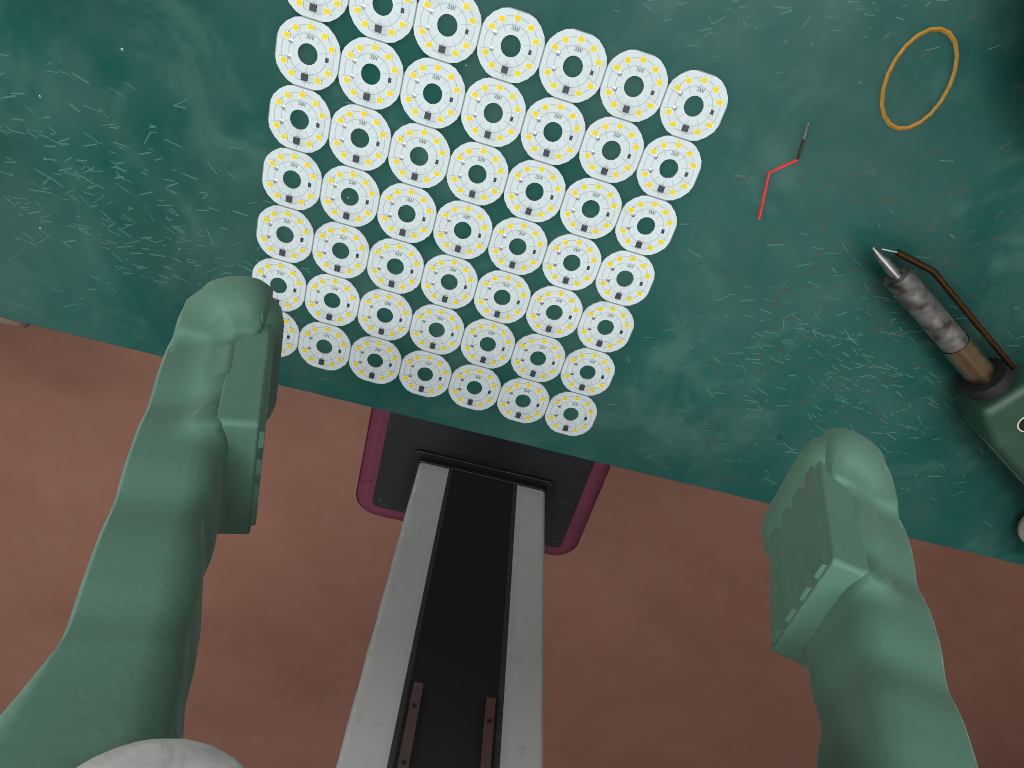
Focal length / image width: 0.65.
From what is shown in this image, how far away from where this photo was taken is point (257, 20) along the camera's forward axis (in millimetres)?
322

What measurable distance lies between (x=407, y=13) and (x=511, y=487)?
81.3 centimetres

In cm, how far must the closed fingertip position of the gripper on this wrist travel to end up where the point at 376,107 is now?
25.9

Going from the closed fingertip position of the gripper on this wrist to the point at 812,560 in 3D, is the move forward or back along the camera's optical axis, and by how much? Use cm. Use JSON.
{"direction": "back", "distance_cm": 2.8}

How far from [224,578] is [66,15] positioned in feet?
4.792

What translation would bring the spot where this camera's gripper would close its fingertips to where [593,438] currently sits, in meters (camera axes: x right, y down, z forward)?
(0.046, 0.028, 0.295)

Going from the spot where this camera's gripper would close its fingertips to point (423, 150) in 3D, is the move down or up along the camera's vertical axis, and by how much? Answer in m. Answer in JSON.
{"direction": "up", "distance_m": 0.126}

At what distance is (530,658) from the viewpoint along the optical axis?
31.28 inches

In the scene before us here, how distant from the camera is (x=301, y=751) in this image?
74.29 inches

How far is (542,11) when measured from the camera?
0.315m

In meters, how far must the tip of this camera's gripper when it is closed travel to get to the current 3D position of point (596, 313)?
0.259

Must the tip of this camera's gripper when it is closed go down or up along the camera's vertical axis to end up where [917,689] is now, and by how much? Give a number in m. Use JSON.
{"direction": "down", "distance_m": 0.032}

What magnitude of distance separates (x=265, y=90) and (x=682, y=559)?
1.346 m

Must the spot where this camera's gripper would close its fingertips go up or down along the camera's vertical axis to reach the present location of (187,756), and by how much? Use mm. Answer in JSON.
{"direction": "down", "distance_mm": 24}

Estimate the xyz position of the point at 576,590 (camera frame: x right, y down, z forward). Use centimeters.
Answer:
(14.6, 46.7, 153.4)

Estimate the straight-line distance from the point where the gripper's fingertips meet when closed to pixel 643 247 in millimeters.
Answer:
253

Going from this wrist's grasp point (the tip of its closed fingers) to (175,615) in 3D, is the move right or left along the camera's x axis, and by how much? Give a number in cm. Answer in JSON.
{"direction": "left", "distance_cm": 3.9}

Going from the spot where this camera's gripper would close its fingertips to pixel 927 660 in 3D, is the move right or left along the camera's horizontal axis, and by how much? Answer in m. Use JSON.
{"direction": "right", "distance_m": 0.050}

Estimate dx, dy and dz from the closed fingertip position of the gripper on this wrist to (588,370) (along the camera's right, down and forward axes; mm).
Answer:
(40, -14, 271)

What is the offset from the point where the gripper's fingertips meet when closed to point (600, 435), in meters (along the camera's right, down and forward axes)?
(0.050, 0.026, 0.294)
